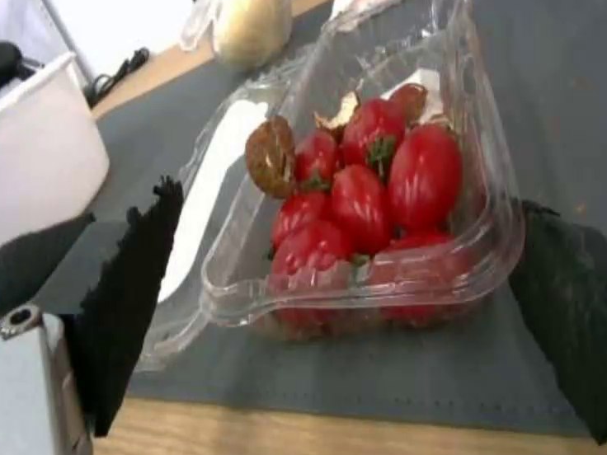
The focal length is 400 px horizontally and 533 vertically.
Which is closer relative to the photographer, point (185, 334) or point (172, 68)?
point (185, 334)

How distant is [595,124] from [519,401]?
10.0 cm

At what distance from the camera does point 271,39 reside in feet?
1.299

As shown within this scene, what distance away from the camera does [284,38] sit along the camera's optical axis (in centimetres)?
41.0

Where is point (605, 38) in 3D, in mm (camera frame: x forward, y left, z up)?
(187, -144, 68)

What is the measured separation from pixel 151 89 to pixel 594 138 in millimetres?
607

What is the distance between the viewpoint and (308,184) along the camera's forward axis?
0.571 ft

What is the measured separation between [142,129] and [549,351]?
47.8cm

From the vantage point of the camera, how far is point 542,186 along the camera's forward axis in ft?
0.499

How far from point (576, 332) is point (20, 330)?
4.51 inches

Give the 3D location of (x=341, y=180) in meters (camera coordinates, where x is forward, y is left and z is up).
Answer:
(0.159, -0.015, 0.014)

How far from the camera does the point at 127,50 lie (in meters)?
0.933

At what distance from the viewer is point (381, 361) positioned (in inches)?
5.46

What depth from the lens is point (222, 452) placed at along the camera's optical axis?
0.475ft

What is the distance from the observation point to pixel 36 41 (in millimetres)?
957

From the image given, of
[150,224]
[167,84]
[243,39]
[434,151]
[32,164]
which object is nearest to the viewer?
[150,224]

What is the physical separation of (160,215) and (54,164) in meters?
0.282

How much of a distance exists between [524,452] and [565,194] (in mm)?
77

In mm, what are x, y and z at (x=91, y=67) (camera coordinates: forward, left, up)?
(996, 541, 309)

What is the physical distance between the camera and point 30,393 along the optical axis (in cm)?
6.4

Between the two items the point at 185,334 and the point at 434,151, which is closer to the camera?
the point at 434,151

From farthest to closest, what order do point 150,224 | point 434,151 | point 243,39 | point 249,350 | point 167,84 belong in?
point 167,84
point 243,39
point 249,350
point 434,151
point 150,224
